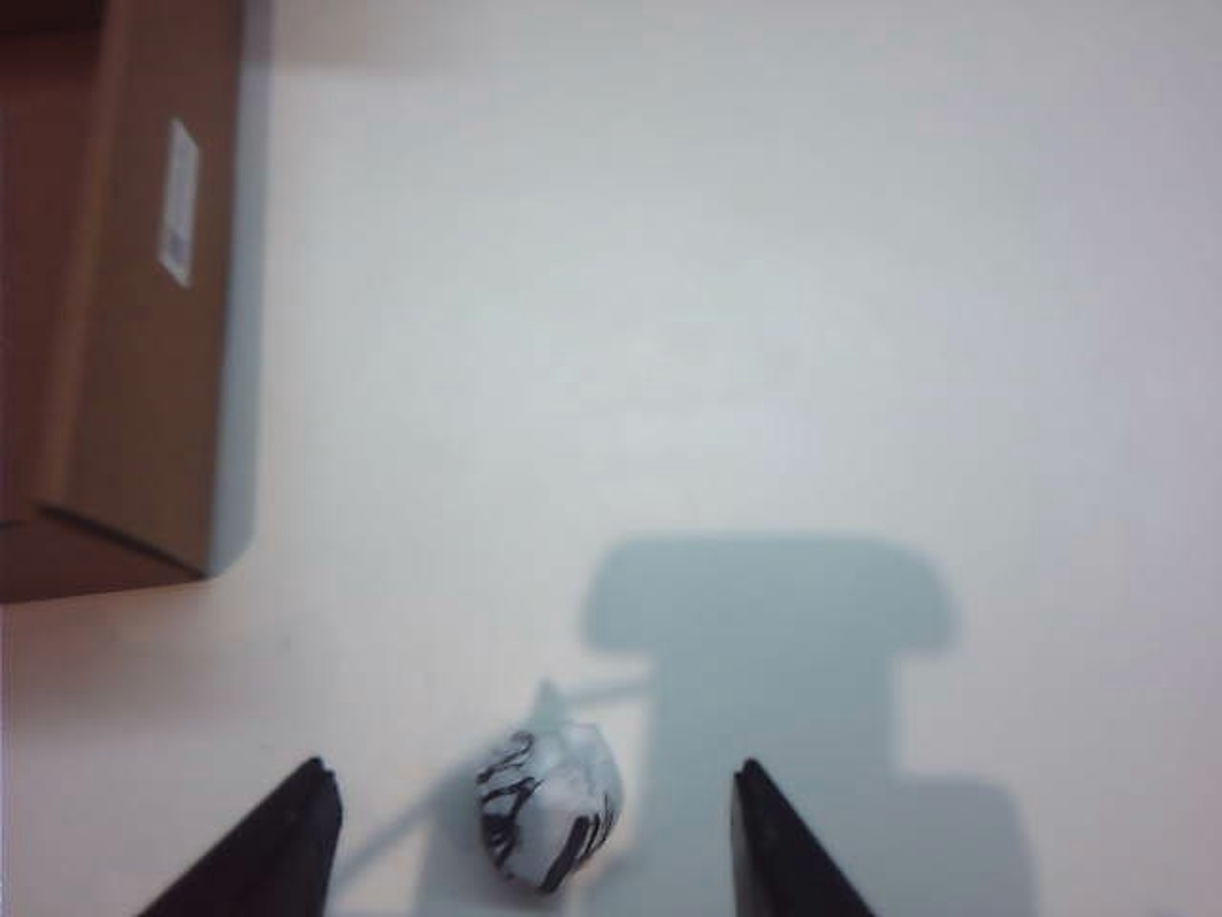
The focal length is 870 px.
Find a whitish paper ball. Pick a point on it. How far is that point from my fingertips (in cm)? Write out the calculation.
Where the fingertips would meet: pixel (540, 794), depth ≈ 9.6 cm
Whitish paper ball: pixel (548, 784), depth ≈ 17.7 cm
Forward = object depth - fingertip depth = 17.7 - 9.6 = 8.1 cm
Right of the fingertips ≈ -0.6 cm
Down from the fingertips ≈ 3.0 cm
Straight-line distance = √(forward² + right² + down²) = √(8.1² + (-0.6)² + 3.0²) = 8.7 cm
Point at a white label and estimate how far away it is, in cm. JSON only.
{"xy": [176, 239], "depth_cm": 21.2}
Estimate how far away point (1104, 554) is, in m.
0.213
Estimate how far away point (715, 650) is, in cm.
20.9
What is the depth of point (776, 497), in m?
0.221
